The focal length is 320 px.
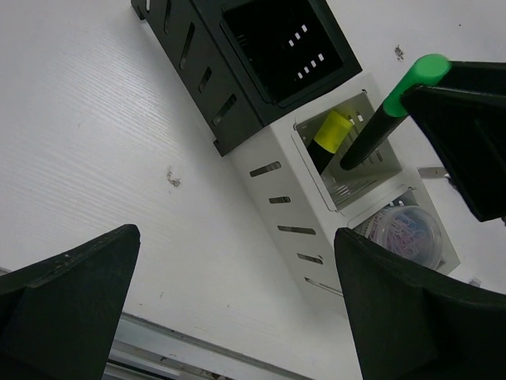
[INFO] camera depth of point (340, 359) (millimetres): 385
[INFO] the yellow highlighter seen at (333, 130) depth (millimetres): 296
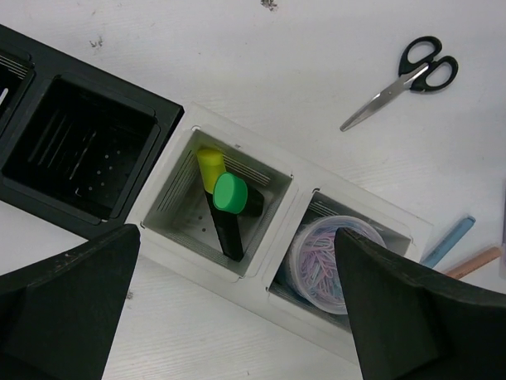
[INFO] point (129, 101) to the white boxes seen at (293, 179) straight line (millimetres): 121
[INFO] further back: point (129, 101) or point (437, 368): point (129, 101)
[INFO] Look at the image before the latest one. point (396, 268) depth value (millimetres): 95
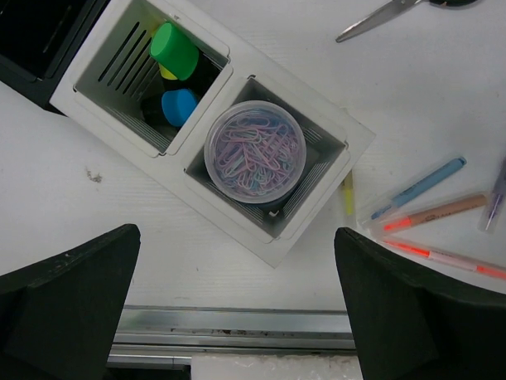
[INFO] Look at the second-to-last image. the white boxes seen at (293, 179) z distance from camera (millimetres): 216
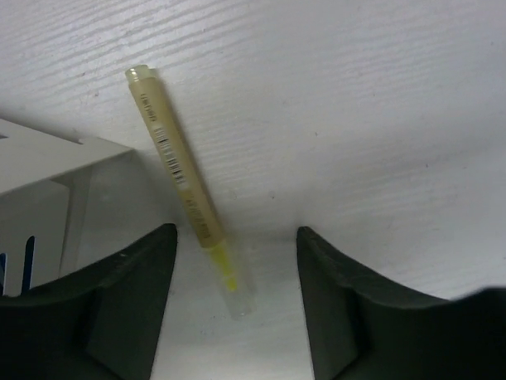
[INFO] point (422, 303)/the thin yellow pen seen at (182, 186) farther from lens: thin yellow pen seen at (182, 186)
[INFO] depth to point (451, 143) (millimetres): 136
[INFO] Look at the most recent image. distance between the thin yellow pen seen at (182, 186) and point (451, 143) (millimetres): 115
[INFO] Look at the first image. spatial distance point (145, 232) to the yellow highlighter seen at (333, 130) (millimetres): 208
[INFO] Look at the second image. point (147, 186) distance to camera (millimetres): 208
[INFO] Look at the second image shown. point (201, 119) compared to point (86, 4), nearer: point (201, 119)
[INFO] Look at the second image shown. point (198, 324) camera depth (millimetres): 322
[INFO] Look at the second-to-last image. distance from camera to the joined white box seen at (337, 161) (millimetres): 203
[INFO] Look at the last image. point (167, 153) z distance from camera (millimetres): 139
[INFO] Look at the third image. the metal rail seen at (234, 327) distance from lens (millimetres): 345
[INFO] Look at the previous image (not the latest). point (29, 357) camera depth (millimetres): 74
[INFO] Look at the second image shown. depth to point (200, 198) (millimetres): 315
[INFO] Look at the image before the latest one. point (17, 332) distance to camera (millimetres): 70
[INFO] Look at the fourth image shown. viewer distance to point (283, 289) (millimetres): 156
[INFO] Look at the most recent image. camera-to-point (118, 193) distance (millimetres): 147
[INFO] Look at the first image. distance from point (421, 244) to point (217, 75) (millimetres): 212
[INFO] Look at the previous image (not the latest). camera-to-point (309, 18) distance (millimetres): 325
